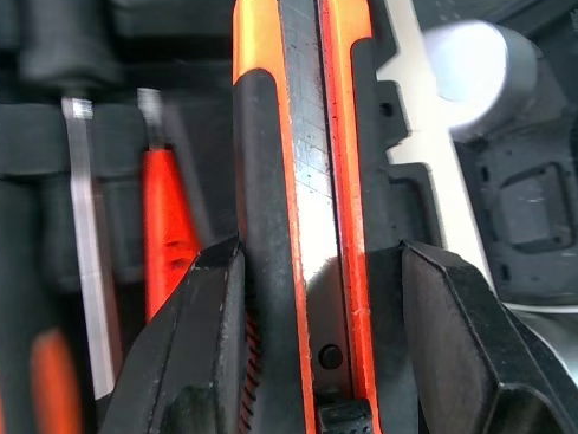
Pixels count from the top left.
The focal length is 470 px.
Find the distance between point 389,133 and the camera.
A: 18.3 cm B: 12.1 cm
B
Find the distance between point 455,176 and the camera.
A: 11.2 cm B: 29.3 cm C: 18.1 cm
C
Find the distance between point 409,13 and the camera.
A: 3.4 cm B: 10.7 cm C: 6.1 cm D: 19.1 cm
D
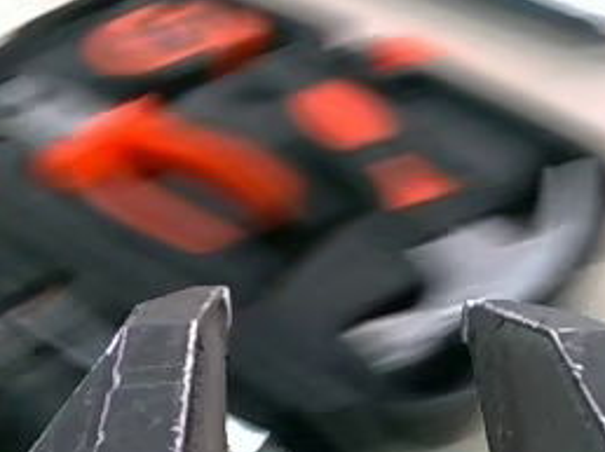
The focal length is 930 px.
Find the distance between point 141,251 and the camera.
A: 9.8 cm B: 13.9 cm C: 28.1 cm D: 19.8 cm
C
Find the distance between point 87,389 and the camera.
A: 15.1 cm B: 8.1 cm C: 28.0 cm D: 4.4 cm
B
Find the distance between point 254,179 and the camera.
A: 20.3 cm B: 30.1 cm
B
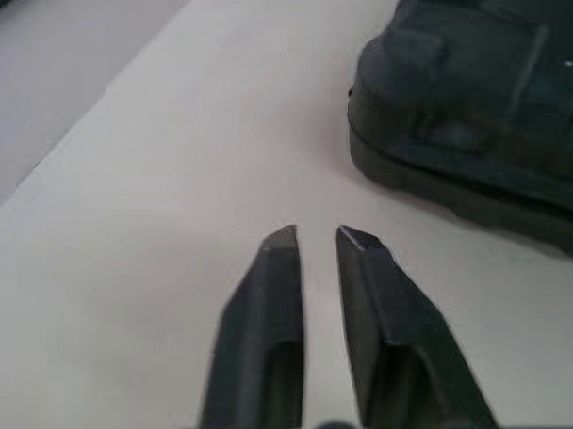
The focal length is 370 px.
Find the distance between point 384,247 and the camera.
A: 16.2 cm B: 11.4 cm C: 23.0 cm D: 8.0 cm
D
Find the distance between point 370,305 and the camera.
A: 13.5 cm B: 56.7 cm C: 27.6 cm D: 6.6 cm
D
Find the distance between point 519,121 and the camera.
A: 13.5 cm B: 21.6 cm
A
